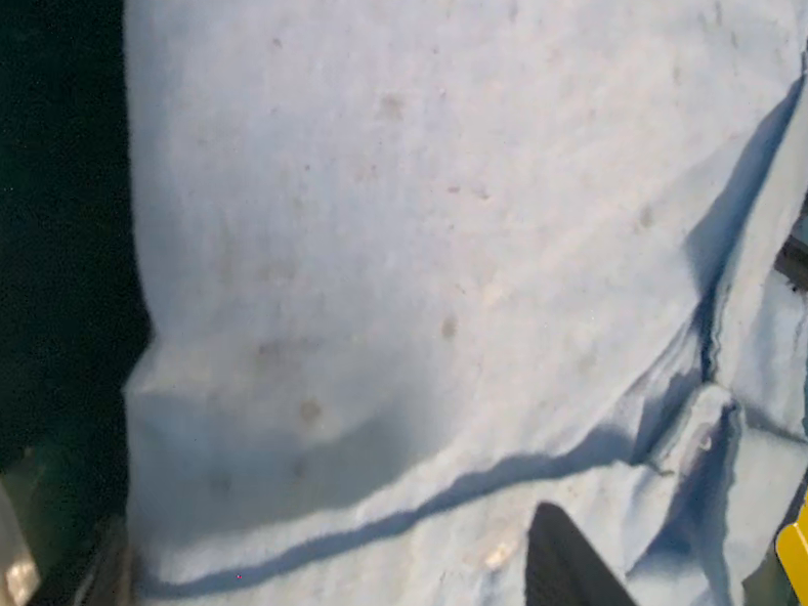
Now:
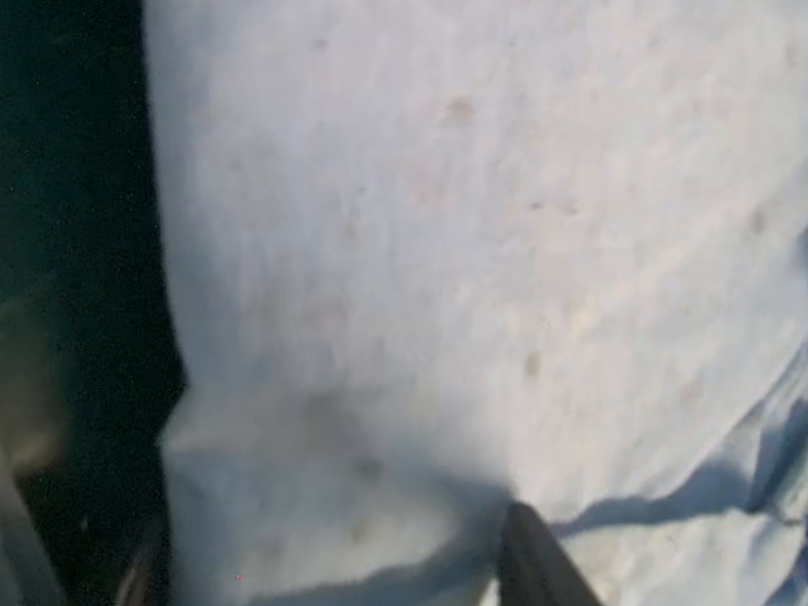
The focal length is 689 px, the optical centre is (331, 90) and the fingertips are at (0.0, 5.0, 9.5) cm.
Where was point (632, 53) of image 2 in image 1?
[536, 65]
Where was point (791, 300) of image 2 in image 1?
[674, 285]
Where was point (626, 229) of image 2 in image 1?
[530, 215]
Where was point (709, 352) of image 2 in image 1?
[602, 326]
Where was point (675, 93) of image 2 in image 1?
[573, 101]
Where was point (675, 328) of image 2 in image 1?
[573, 303]
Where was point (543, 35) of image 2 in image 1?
[461, 45]
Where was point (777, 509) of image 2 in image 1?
[654, 462]
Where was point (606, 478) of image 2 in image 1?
[516, 435]
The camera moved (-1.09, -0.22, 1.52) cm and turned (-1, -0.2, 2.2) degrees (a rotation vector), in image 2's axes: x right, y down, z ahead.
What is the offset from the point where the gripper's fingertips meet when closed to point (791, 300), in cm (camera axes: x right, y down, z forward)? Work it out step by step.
Same point in image 1: (674, 285)
Lens distortion: small
With the camera's turn undone = (674, 285) rotated by (1, 0.2, -2.2) degrees = (682, 259)
Shift in x = 682 - 791 = -109 px
Pixels from centre = 682 - 331 = 351 px
Depth = (focal length × move right - pixels from centre × move ahead) / shift = (689 × (-1.09) - 351 × 1.52) / (-109) = (-751.01 - 533.52) / (-109) = -1284.53 / (-109) = 11.8 cm
Right of the camera ≈ 7.9 cm
Down from the camera ≈ 3.3 cm
From the fingertips = (right, down, depth) - fingertips = (7.9, 3.3, 11.8) - (0.0, 5.0, 9.5) = (7.9, -1.7, 2.3) cm
Is that point where the fingertips would close? no
